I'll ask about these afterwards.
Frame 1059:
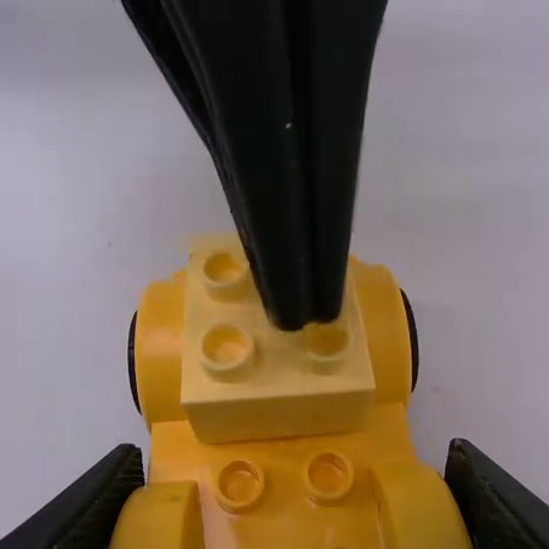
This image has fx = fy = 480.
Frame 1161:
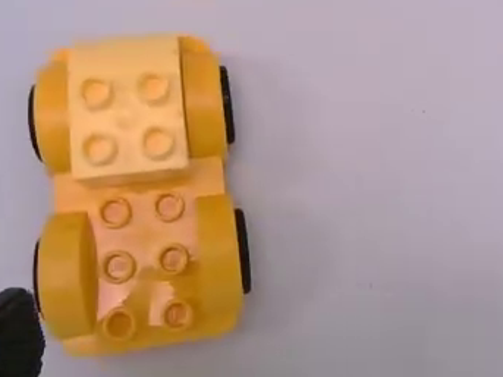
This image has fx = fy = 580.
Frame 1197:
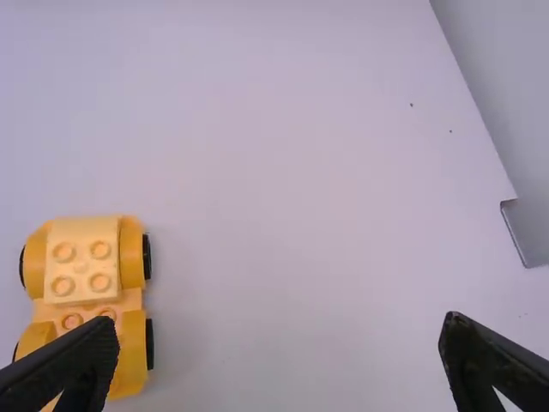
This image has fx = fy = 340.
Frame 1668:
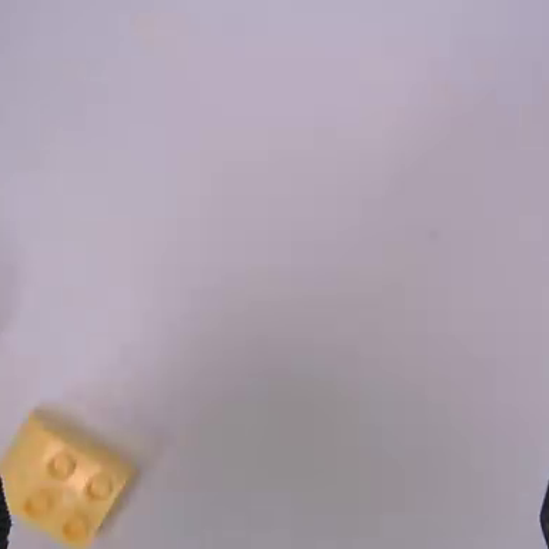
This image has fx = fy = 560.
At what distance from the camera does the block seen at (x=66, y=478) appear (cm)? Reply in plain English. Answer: Estimated at 20 cm.
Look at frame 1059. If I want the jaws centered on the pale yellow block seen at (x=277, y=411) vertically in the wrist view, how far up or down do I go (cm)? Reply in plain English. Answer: Around 2 cm up, I think.
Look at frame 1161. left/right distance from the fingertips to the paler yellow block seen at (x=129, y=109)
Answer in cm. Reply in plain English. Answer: Looks like 5 cm to the left.
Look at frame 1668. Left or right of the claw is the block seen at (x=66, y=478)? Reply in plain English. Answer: left
